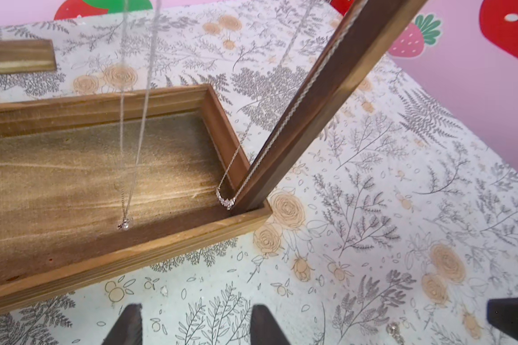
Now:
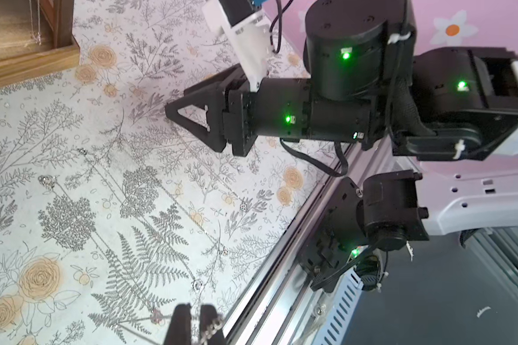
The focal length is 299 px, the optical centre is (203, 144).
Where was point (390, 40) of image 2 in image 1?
moved
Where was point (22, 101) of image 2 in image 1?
[184, 285]
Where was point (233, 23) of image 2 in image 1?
moved
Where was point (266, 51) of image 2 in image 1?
moved
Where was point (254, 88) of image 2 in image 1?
moved
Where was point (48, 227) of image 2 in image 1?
out of view
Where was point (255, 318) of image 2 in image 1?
out of view
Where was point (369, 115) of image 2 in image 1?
out of view
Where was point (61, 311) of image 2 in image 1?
out of view
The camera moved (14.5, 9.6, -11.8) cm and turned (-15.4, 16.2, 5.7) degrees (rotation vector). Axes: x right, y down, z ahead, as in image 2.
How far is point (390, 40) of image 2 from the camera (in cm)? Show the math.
In image 1: it moved, so can't triangulate
Depth ≈ 20.5 cm
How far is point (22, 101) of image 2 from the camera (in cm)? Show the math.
In image 1: (184, 285)
Lens distortion: small, but non-square pixels can throw off triangulation
Depth ≈ 37.0 cm
